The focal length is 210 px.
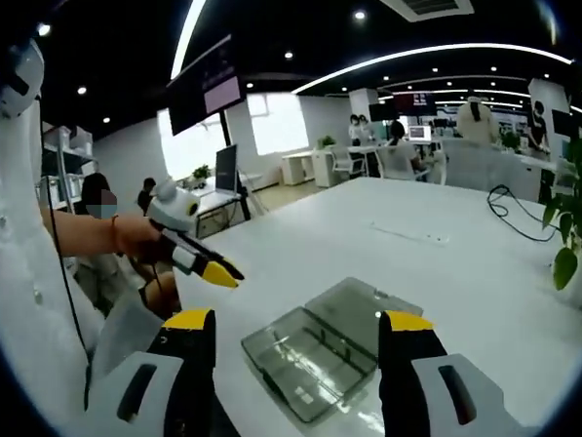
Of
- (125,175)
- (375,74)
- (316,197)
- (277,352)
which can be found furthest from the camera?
(375,74)

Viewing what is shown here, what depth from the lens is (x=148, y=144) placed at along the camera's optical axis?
146.87 inches

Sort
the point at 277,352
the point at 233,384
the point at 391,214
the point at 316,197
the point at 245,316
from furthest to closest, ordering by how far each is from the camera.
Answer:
the point at 316,197 > the point at 391,214 > the point at 245,316 > the point at 277,352 > the point at 233,384

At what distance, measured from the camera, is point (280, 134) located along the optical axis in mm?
5244

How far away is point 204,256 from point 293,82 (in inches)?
245.73

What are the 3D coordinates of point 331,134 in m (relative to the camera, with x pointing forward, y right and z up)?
(5.987, 1.260, 2.638)

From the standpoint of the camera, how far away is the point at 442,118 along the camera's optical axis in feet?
14.29

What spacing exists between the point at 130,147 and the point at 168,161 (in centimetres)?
109.8

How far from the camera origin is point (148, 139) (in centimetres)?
370.1

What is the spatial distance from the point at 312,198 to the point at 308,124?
528.4 cm

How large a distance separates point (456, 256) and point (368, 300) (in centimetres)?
27.1

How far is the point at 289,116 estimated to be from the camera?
208.49 inches

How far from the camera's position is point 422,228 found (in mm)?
525

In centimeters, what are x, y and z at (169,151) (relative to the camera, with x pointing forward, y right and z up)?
(399.9, -281.7, 154.3)

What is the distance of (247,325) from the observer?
34.5 cm

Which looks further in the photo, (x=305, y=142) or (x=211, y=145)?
(x=305, y=142)

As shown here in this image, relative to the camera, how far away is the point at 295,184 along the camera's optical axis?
496.4 centimetres

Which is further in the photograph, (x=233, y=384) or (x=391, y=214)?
(x=391, y=214)

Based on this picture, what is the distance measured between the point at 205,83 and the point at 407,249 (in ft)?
3.49

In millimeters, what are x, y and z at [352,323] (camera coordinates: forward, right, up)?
(276, 92, -159)

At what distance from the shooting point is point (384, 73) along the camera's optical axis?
4007 millimetres

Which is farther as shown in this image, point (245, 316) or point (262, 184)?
point (262, 184)

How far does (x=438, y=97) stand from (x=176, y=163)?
7.29 m
